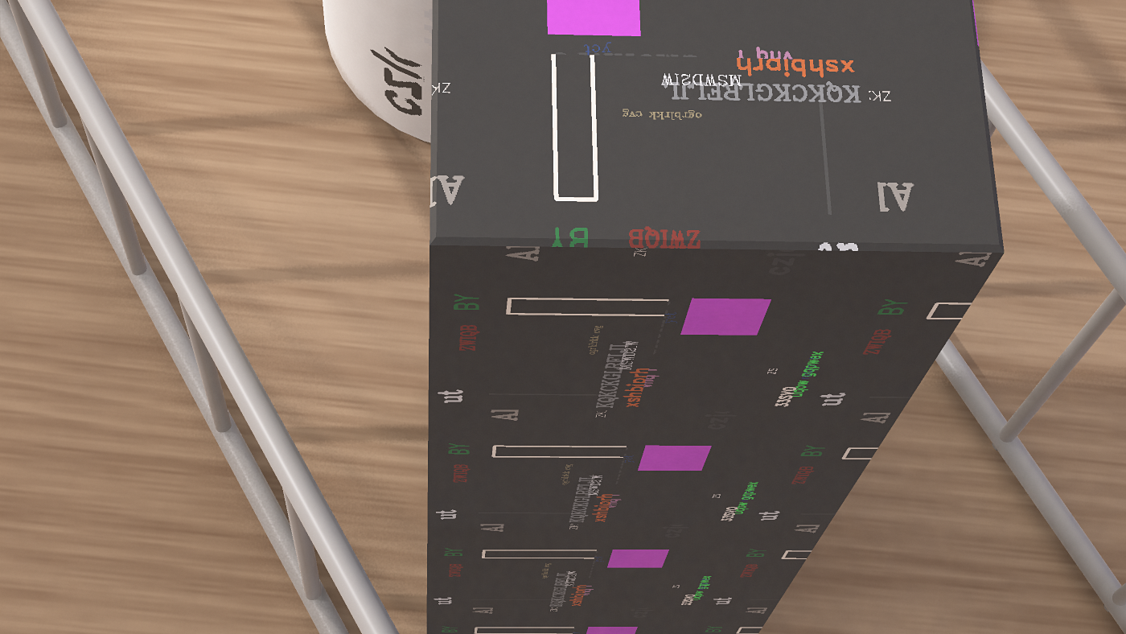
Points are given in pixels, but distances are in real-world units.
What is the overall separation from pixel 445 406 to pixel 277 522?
0.156 metres

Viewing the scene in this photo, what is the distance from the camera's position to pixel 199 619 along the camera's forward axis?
43.3cm

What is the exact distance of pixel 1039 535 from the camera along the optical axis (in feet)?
1.491

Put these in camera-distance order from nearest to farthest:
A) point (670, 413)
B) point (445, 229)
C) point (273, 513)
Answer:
point (445, 229) → point (670, 413) → point (273, 513)

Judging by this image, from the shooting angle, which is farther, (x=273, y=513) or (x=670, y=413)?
(x=273, y=513)

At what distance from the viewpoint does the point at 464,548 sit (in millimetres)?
360

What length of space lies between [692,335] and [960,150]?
0.149 ft

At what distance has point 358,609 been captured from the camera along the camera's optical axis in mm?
339

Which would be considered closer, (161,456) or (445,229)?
(445,229)

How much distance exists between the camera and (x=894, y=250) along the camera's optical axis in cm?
24.4

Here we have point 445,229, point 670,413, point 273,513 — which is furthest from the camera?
point 273,513

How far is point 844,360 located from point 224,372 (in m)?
0.131

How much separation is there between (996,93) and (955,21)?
13.7 cm

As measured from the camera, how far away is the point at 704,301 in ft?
0.844

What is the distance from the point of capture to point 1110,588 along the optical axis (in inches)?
17.45

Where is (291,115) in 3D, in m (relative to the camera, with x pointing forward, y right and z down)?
(0.486, -0.069, -0.052)

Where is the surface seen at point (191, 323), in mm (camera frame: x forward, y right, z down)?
(386, -75, 1)

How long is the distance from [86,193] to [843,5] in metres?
0.262

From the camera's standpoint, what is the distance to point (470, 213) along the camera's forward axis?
24.1cm

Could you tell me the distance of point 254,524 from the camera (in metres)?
0.442

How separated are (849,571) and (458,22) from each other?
0.766 ft

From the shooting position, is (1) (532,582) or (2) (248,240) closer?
(1) (532,582)

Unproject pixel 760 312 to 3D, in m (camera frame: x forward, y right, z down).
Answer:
(0.261, 0.027, -0.001)
